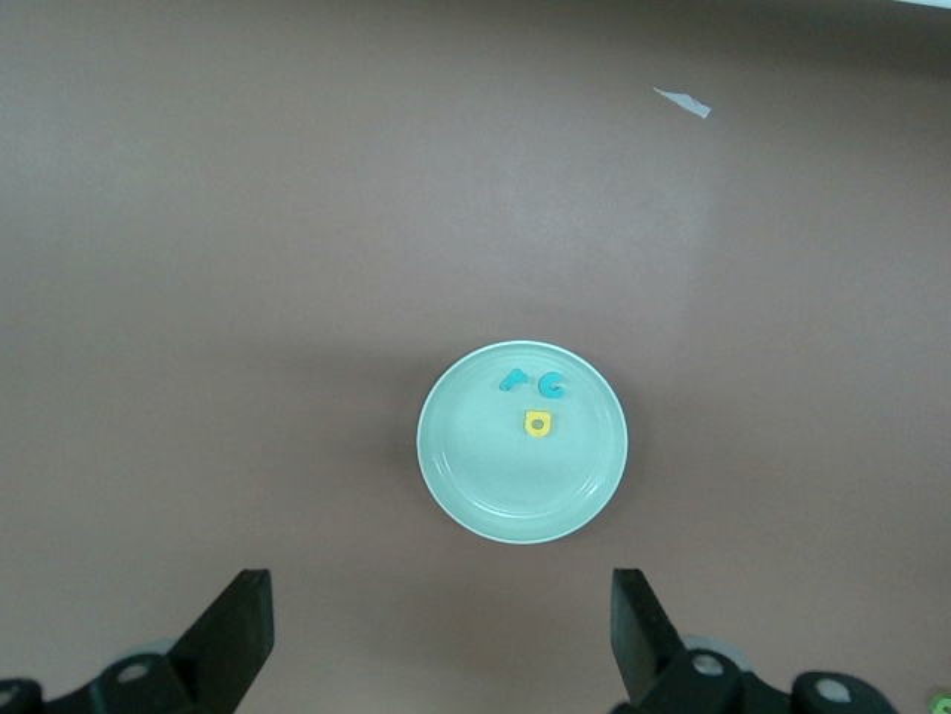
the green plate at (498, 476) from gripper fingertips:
16.1 in.
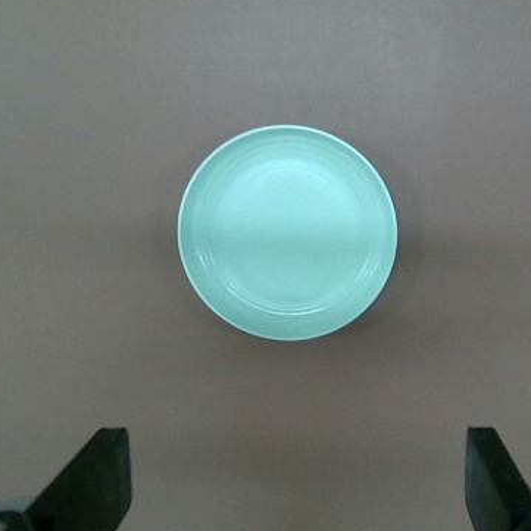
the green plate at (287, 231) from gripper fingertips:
14.9 in.
